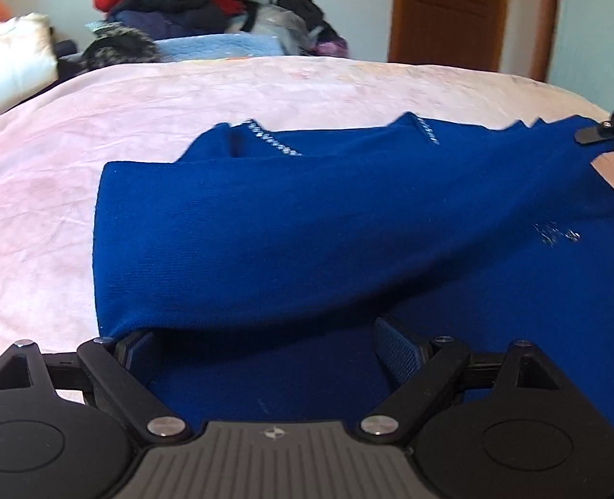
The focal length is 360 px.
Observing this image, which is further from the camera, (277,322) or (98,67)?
(98,67)

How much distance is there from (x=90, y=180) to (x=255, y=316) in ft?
0.599

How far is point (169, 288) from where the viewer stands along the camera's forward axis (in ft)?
0.440

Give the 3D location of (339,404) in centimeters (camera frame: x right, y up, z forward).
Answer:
(1.3, -5.7, 12.5)

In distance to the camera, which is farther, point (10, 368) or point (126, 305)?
point (126, 305)

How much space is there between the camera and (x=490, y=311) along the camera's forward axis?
165mm

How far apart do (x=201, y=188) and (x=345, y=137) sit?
0.160 m

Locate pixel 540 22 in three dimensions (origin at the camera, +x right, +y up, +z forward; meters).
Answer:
(0.961, 0.875, 1.008)

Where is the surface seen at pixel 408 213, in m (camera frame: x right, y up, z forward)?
(0.057, 0.020, 0.199)

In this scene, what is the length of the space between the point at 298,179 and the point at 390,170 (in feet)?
0.218

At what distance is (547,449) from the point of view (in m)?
0.047

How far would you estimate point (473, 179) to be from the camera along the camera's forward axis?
0.237 meters

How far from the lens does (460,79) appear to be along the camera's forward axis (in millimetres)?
540

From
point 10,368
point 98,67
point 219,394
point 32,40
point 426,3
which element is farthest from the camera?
point 426,3

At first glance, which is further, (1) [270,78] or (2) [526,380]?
(1) [270,78]

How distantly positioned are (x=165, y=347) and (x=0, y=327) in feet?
0.313

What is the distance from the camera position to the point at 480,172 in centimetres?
24.8

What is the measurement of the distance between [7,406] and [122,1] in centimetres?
180.9

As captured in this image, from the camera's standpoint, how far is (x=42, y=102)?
35.7 centimetres

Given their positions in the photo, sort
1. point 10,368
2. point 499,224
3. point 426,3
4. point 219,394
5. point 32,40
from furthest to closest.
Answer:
point 426,3 → point 32,40 → point 499,224 → point 219,394 → point 10,368

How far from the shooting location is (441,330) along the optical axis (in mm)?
154

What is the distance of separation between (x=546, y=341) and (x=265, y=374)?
138 millimetres

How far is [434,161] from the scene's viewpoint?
0.815 feet
